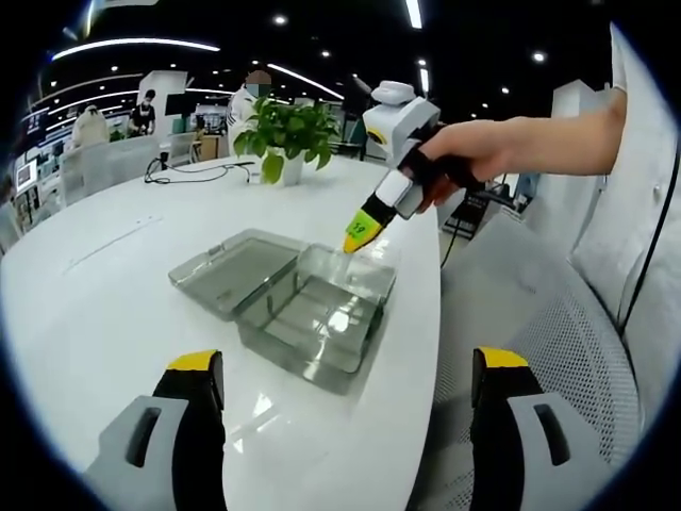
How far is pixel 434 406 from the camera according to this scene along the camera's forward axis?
0.179m

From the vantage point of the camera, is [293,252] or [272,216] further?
[272,216]

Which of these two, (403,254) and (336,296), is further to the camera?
(403,254)

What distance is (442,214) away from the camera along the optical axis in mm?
1110

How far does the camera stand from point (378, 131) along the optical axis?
214 millimetres

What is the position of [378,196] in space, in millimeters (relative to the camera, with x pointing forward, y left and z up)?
(199, -30, 53)

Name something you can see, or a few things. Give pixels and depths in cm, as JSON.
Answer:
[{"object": "box", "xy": [309, 310], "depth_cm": 25.0}]

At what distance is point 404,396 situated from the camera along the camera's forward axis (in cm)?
17.1

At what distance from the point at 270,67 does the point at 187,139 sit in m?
3.076

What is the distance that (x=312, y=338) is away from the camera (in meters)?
0.215

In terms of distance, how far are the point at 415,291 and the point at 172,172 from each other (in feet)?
3.394

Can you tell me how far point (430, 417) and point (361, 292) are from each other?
17.8cm

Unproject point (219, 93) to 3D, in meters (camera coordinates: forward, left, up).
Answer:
(3.539, 2.885, 3.694)

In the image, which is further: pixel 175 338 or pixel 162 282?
pixel 162 282

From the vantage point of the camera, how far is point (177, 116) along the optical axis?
2249 mm

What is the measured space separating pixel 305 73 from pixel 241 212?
17.331 feet

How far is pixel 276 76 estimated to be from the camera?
383.2 cm

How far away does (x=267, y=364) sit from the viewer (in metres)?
0.178
